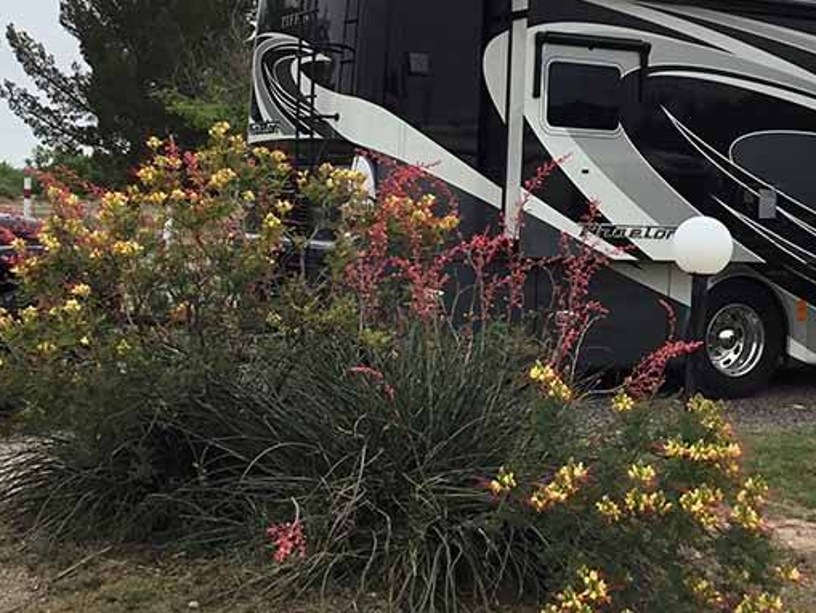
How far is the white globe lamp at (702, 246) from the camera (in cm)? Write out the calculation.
Opposite edges: (670, 244), (735, 244)
Real span: about 27.6 cm
Span in the image = 735 - 670 = 65 px
Focal length: about 1430 px
Distance = focal length * real span / span in the image = 1430 * 27.6 / 65 = 607.2 cm
